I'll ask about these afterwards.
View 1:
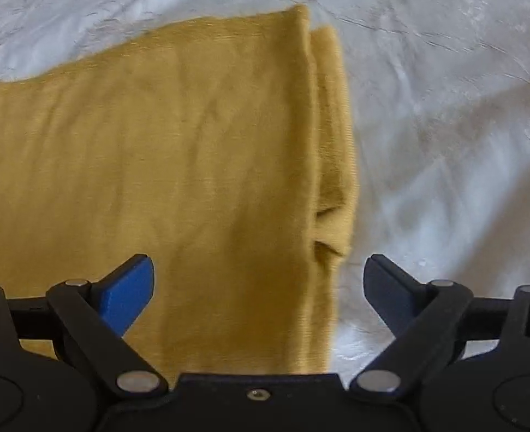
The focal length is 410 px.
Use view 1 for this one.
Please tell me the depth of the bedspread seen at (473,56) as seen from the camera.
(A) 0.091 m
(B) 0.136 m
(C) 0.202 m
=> C
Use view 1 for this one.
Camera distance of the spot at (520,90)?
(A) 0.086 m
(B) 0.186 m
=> B
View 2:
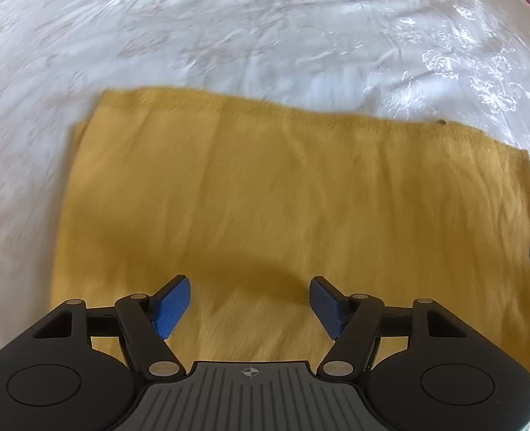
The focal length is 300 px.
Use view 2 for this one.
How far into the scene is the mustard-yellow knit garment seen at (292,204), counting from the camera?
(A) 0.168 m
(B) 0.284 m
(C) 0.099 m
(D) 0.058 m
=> A
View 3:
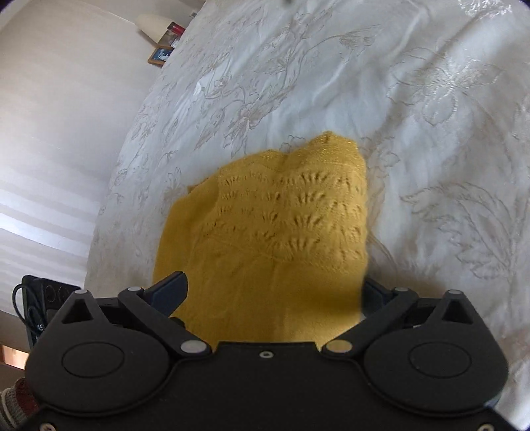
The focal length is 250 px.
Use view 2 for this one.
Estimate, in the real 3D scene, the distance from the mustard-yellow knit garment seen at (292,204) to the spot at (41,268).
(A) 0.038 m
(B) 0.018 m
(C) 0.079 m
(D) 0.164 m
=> D
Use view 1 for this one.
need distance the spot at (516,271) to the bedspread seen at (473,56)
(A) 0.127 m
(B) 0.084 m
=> A
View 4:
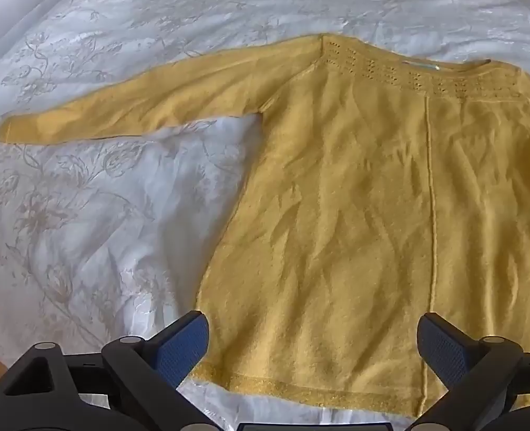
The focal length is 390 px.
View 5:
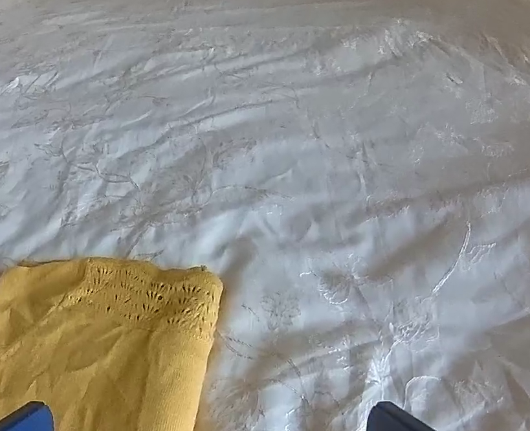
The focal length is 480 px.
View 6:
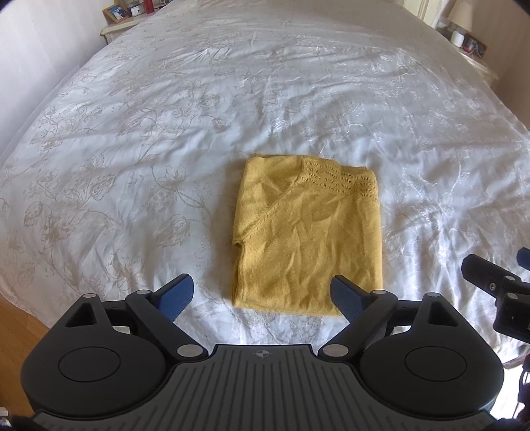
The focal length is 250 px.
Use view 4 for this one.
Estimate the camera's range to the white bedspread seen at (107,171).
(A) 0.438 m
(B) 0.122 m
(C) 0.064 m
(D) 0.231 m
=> A
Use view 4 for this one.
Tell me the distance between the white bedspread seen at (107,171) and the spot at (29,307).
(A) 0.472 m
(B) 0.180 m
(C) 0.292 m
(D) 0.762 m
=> B
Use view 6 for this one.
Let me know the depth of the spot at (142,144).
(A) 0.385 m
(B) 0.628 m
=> A
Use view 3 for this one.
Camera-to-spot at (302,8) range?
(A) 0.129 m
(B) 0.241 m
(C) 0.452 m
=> B
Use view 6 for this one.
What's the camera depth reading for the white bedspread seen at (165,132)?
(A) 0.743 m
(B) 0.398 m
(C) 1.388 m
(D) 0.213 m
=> B
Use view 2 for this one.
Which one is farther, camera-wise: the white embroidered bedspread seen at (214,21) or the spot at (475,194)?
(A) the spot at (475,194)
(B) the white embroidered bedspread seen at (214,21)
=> B
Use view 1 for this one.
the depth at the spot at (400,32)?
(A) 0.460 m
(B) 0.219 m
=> B
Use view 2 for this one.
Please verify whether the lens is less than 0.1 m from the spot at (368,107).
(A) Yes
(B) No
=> B
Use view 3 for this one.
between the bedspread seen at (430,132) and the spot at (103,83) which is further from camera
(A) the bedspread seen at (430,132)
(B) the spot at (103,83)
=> B
